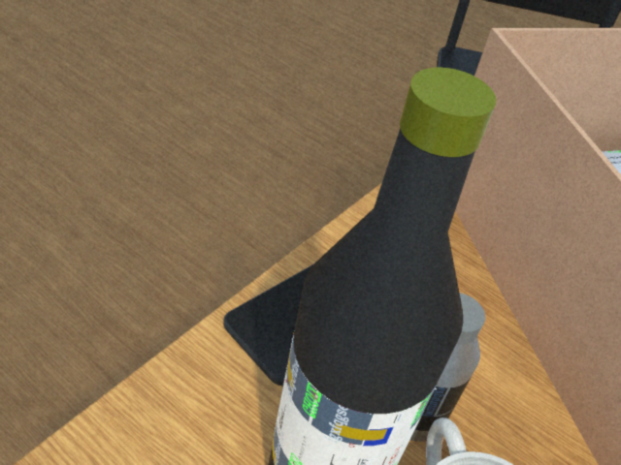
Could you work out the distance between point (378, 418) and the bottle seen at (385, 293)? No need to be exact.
Estimated: 7 centimeters.
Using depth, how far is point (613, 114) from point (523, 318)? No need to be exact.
Roughly 26 centimeters in a straight line.
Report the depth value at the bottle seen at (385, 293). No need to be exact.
I'd say 27 centimeters.
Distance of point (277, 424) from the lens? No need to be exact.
Roughly 38 centimeters from the viewpoint.
